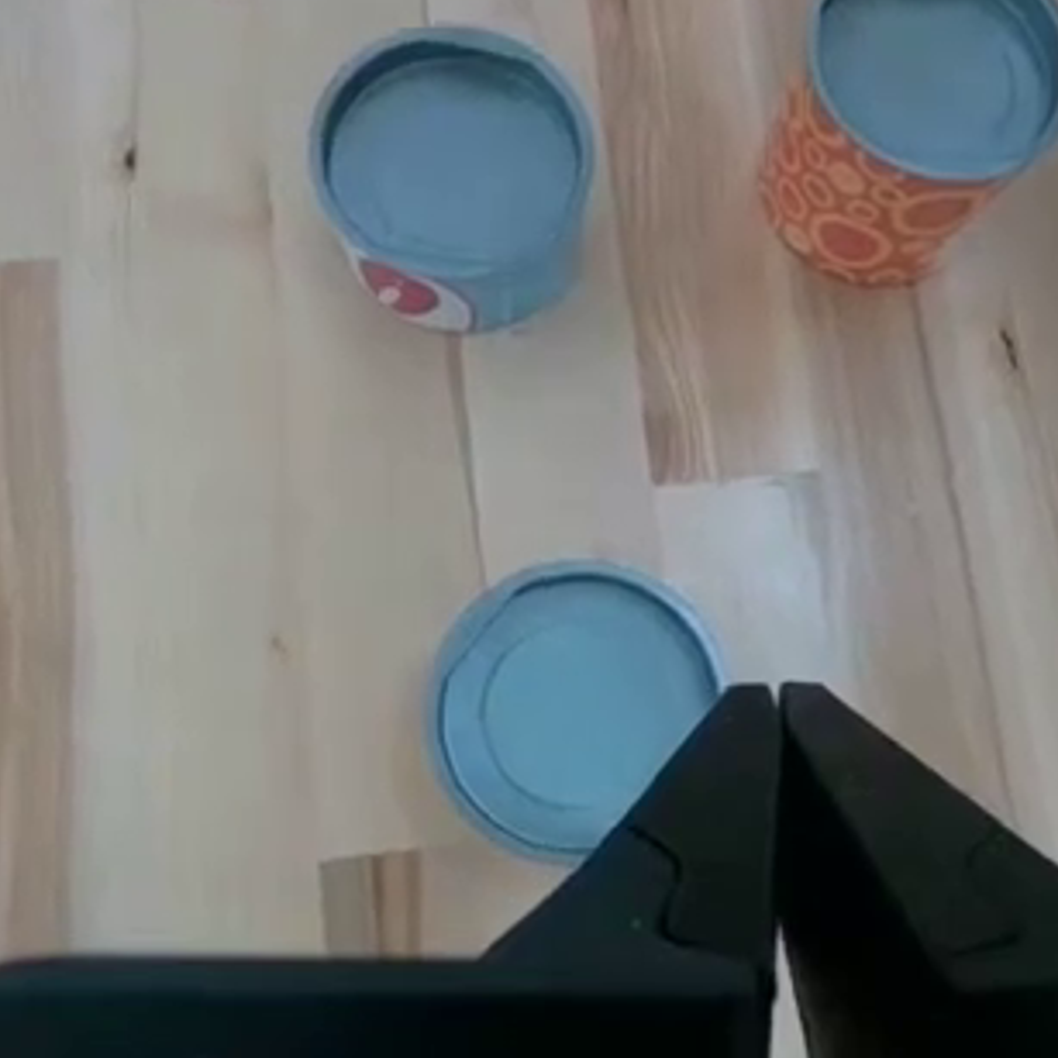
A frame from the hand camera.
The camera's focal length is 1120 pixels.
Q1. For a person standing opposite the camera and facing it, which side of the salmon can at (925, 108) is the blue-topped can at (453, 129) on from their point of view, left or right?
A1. Right.

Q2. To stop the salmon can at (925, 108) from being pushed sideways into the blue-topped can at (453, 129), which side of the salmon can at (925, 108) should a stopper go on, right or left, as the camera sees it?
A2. Left.

